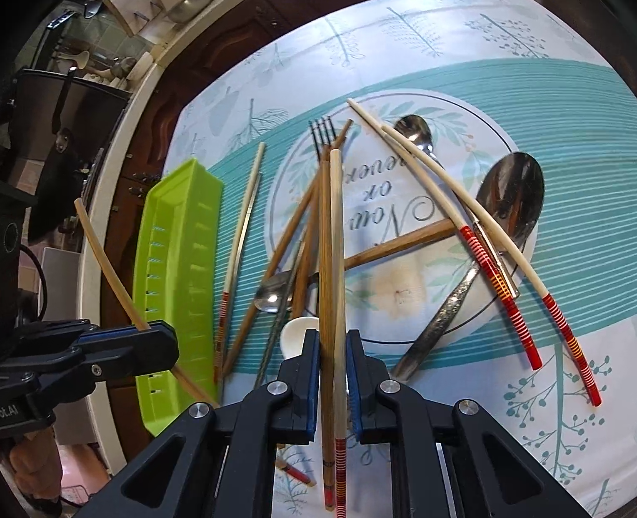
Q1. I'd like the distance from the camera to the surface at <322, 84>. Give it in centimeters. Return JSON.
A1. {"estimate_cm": 21.6}

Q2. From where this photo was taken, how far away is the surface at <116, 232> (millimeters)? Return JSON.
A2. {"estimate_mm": 368}

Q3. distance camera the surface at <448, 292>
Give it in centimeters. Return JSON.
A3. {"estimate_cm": 13.2}

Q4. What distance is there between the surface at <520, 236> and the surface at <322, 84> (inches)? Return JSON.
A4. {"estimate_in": 8.8}

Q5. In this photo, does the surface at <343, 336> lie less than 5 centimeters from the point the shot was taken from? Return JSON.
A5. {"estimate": false}

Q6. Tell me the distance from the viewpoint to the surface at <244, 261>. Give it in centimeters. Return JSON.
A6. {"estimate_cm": 21.4}

